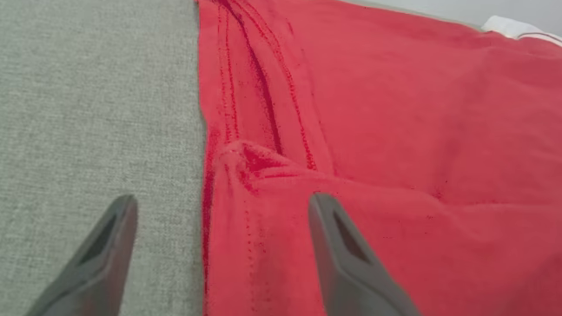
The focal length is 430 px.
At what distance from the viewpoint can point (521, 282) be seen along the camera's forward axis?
16.5 cm

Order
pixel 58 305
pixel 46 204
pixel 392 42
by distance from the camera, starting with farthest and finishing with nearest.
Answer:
pixel 392 42 → pixel 46 204 → pixel 58 305

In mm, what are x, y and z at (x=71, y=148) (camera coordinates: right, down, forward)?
(-84, -5, 162)

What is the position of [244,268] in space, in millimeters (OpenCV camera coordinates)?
(-11, 34, 128)

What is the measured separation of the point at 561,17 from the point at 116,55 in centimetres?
67.3

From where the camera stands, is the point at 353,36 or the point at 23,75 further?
the point at 353,36

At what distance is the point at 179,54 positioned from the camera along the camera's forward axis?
0.230 m

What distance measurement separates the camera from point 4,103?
169mm

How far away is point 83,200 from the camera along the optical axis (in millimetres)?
147

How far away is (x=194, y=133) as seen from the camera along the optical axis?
0.613 ft

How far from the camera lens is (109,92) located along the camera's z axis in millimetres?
191

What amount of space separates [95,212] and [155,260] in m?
0.030

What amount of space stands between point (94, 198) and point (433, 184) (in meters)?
0.151

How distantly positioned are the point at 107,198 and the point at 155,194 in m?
0.018

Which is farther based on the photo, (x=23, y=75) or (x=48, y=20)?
(x=48, y=20)

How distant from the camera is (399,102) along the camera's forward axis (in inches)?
9.72

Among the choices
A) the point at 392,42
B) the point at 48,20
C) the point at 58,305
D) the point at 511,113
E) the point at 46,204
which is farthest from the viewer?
the point at 392,42

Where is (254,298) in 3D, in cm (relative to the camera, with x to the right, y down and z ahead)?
(-0.8, 4.3, 12.7)

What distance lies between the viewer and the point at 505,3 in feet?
2.098

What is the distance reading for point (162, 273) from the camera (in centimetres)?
13.7

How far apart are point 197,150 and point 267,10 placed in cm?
13.0

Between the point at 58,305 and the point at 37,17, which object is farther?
the point at 37,17

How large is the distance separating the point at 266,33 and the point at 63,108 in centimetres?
12.6
